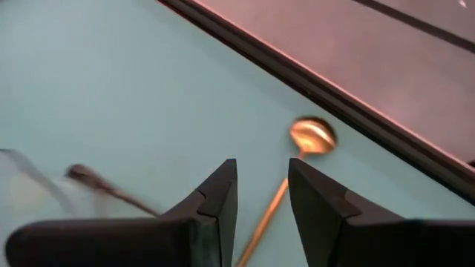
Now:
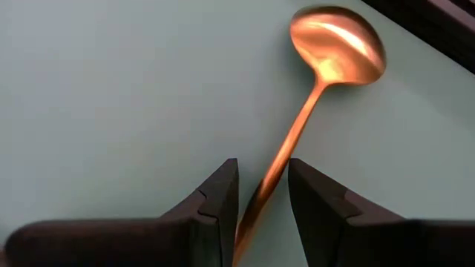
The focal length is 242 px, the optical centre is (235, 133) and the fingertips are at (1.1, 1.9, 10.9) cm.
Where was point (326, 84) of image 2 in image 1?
[304, 155]
